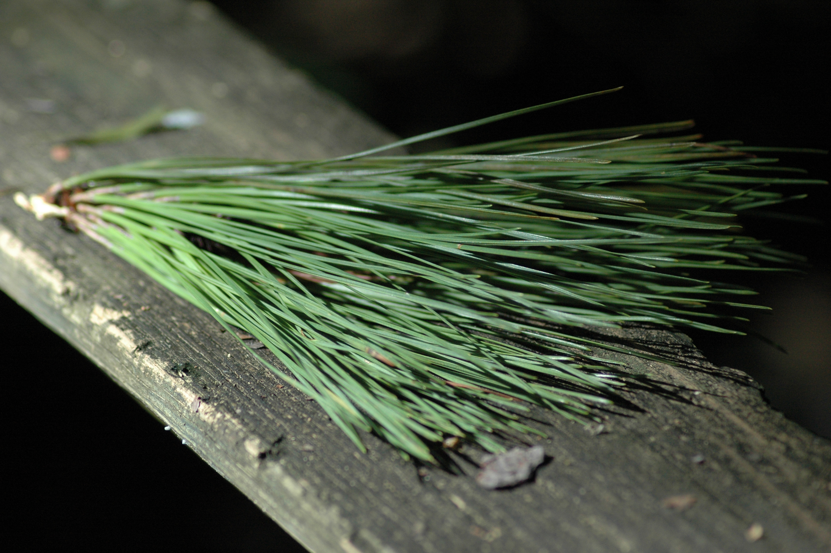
Looking at this photo, is the pine needle bundle or the dried leaf fragment at [509, 467] farther from where the picture was taken? Format: JSON
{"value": "pine needle bundle"}
The pine needle bundle or the dried leaf fragment at [509, 467] bigger? Format: JSON
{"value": "pine needle bundle"}
Looking at the picture, what's the actual width of the pine needle bundle? Answer in millimetres. Format: JSON
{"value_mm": 60}
